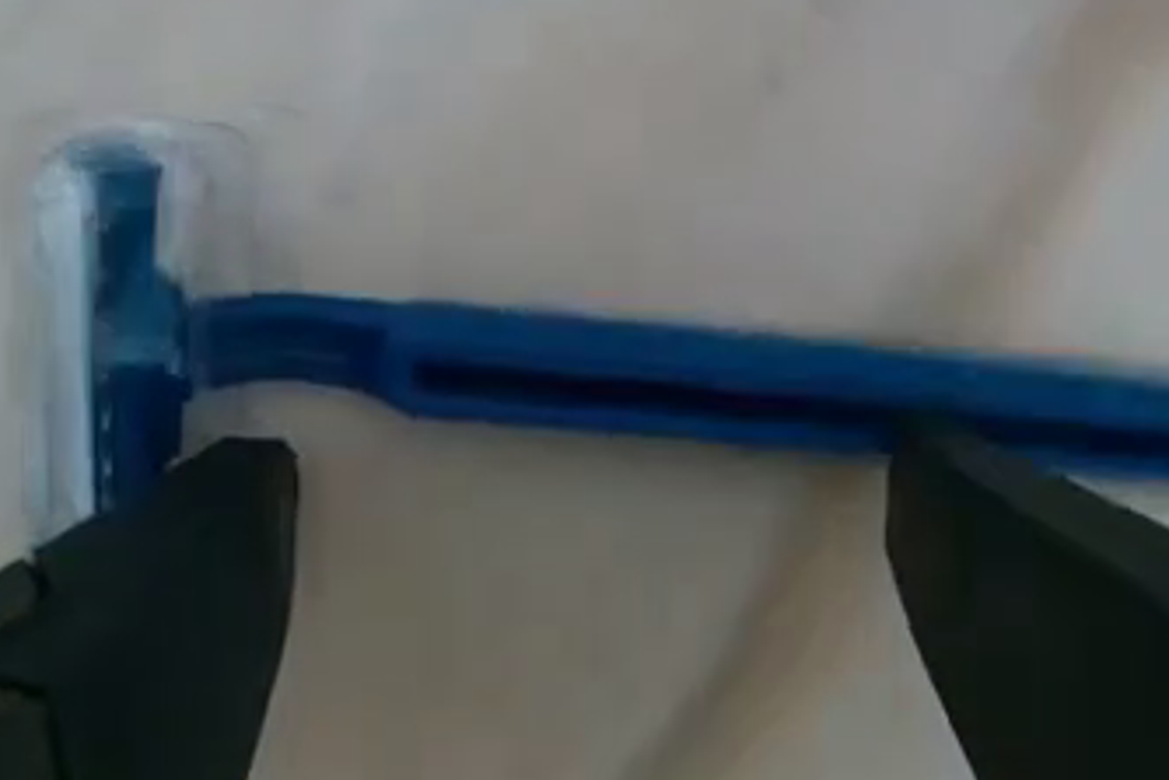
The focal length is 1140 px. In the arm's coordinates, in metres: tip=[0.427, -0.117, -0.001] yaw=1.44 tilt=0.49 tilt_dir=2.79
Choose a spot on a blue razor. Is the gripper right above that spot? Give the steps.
Blue razor: pixel (684, 379)
Spot straight below the gripper: (585, 457)
Error right in the image ≈ 0.009 m
Error up in the image ≈ 0.007 m
Image right, in the arm's axes = (cos(yaw), sin(yaw)) = (cos(1.44), sin(1.44)) = (0.130, 0.991)
Image up, in the arm's axes = (-sin(yaw), cos(yaw)) = (-0.991, 0.130)
Move = error right × image right + error up × image up = 0.009 × (0.130, 0.991) + 0.007 × (-0.991, 0.130) = (-0.006, 0.010) m
Goal = tip + move = (0.427, -0.117) + (-0.006, 0.010) = (0.421, -0.107) m
Length of the move = √((-0.006)² + 0.010²) = 0.012 m
Lined up (within 0.02 m)? 0.012 < 0.02, so yes
